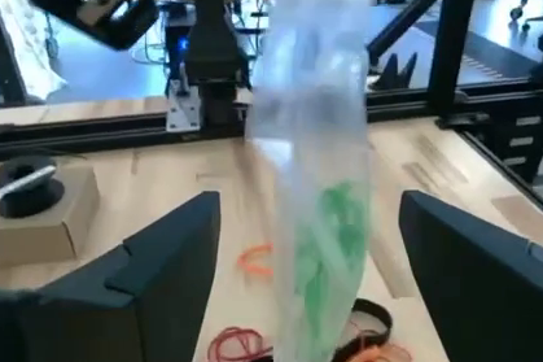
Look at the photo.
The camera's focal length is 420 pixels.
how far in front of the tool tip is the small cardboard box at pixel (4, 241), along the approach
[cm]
26.0 centimeters.

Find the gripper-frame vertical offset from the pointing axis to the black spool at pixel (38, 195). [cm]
Down 14.5 centimeters.

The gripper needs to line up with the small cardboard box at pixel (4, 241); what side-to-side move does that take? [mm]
Left 284 millimeters.

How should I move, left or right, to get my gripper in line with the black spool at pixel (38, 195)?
Left.

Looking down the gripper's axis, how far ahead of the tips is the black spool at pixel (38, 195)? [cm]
28.8 centimeters.

